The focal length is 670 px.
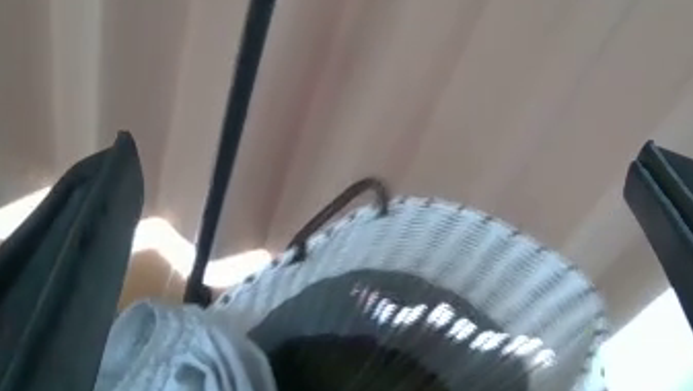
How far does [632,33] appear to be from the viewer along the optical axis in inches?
34.36

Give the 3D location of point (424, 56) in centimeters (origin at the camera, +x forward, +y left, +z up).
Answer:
(97.0, -11.4, 20.1)

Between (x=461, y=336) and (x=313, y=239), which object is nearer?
(x=313, y=239)

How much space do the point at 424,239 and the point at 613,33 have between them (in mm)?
370

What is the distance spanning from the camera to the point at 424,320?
37.58 inches

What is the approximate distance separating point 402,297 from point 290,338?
16.8 centimetres

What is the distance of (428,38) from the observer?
0.943 meters

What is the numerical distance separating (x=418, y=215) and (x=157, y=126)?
0.470 meters

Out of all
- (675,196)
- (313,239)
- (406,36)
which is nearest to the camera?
(675,196)

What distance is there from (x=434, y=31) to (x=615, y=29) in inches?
9.35

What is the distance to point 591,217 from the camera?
1.080m

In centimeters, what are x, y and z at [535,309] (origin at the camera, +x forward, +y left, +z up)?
(86.4, -24.5, -14.8)

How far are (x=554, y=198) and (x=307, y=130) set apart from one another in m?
0.406

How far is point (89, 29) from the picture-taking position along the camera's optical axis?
92.5 centimetres

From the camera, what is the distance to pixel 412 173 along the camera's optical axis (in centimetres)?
100.3

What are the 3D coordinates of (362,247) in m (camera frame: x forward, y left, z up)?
(0.832, -0.021, -0.065)

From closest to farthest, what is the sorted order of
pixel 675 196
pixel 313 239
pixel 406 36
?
pixel 675 196 < pixel 313 239 < pixel 406 36

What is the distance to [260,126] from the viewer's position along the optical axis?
3.466 ft

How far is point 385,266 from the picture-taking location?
0.891m

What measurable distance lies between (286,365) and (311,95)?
401 mm

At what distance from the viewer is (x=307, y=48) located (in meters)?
0.944

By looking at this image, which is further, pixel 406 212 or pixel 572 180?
pixel 572 180

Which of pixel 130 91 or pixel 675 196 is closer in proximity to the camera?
pixel 675 196
